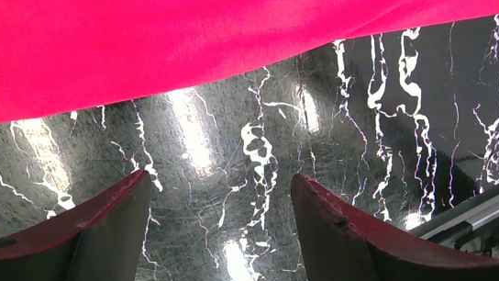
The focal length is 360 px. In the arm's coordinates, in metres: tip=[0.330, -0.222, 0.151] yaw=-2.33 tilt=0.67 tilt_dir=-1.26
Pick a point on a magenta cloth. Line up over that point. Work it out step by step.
Magenta cloth: at (65, 10)
Where the gripper would land: (158, 109)
Offset right in the picture ≈ -0.059 m
Offset up in the picture ≈ 0.069 m
Picture right, in the arm's axes = (cos(yaw), sin(yaw)) = (cos(-2.33), sin(-2.33)) = (-0.688, -0.725)
Picture up, in the arm's axes = (-sin(yaw), cos(yaw)) = (0.725, -0.688)
Move = offset right × picture right + offset up × picture up = -0.059 × (-0.688, -0.725) + 0.069 × (0.725, -0.688) = (0.091, -0.005) m
Goal = tip + move = (0.330, -0.222) + (0.091, -0.005) = (0.421, -0.227) m
Distance to move = √(0.091² + (-0.005)²) = 0.091 m
Already lined up (within 0.02 m)? 0.091 ≥ 0.02, so no
